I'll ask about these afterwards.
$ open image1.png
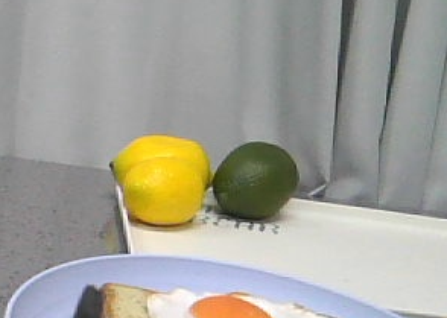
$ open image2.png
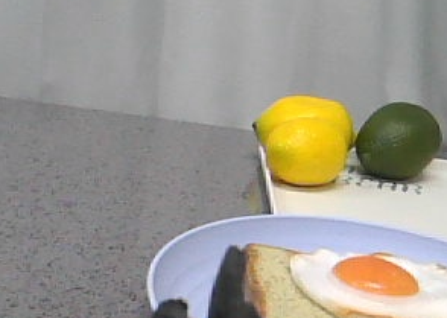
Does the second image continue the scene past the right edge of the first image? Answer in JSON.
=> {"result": "no"}
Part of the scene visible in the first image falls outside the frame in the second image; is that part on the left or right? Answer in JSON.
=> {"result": "right"}
